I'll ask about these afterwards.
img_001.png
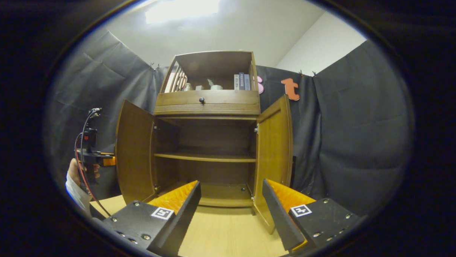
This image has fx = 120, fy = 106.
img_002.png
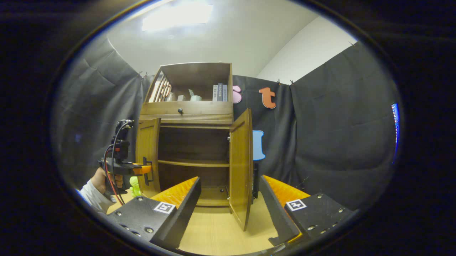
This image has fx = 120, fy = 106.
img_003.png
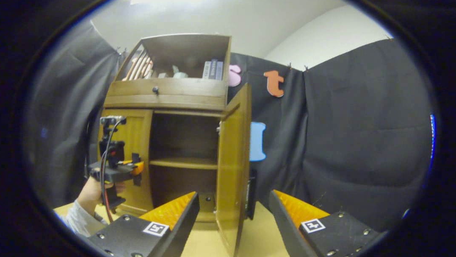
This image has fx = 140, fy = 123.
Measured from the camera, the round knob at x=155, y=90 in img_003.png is 47.1 centimetres away.
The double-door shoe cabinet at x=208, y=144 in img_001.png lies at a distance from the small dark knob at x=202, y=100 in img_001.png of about 43.3 centimetres.
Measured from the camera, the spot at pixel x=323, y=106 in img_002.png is 77.5 centimetres away.
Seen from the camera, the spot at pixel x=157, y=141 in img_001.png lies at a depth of 58.5 centimetres.
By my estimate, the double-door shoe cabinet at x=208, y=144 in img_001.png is 88.8 centimetres from the camera.
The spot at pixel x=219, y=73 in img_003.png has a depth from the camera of 79.0 centimetres.
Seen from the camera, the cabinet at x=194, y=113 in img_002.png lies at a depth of 59.8 centimetres.
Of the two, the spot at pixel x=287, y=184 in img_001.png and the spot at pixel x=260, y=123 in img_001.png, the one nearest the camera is the spot at pixel x=287, y=184 in img_001.png.
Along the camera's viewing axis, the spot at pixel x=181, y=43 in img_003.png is 70.4 centimetres out.
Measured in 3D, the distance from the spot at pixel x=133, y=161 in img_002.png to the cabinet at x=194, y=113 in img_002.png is 70.8 centimetres.
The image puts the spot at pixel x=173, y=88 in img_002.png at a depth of 101.1 centimetres.
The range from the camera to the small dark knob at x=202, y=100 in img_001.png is 57.1 centimetres.
